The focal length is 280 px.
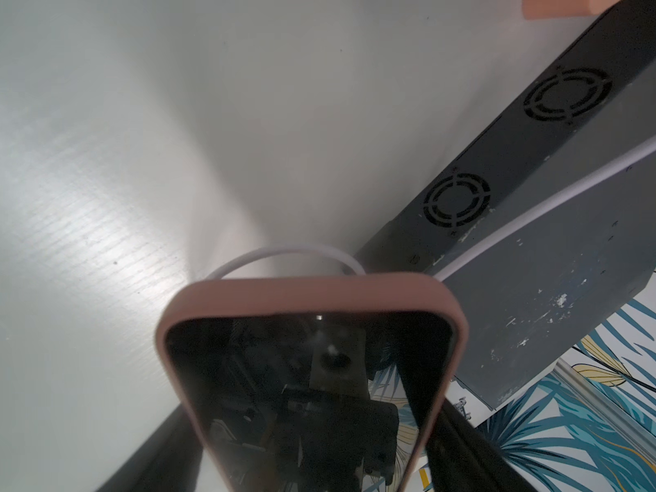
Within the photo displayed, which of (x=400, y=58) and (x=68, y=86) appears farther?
(x=400, y=58)

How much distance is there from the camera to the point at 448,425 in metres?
0.08

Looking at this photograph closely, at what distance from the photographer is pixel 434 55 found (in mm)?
142

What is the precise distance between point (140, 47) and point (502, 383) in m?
0.48

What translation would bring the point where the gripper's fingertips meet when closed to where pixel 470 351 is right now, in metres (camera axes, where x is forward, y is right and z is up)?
(0.168, 0.136, -0.041)

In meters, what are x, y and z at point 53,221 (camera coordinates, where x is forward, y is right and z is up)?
(0.105, -0.111, 0.009)

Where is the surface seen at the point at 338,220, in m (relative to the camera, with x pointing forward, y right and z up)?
(0.170, 0.006, 0.014)

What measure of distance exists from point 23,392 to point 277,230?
15.4 centimetres

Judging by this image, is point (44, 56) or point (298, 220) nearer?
point (44, 56)

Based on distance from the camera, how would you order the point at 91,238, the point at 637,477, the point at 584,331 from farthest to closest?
the point at 637,477 > the point at 584,331 > the point at 91,238

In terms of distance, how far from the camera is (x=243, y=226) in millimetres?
144

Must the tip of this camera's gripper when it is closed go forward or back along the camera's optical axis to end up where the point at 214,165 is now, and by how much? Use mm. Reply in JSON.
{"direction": "forward", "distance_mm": 26}

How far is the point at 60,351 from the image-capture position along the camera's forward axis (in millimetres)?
133

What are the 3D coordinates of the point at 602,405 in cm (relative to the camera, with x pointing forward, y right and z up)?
(68.7, 64.6, -35.3)

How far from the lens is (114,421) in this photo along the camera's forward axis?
0.17 m

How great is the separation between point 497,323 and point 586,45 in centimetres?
19.5

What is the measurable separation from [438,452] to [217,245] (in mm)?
122

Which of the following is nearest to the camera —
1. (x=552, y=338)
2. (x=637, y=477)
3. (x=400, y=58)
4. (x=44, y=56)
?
(x=44, y=56)

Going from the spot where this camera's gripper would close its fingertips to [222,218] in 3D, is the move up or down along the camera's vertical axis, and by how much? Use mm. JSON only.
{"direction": "up", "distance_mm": 63}

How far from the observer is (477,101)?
169mm

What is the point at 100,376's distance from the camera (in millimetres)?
151

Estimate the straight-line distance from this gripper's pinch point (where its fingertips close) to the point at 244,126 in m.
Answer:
0.11

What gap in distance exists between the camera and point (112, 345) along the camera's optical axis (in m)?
0.14

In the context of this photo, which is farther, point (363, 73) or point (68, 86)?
point (363, 73)

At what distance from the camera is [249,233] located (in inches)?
5.79

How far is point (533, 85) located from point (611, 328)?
0.62 m

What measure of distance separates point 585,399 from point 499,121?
858 millimetres
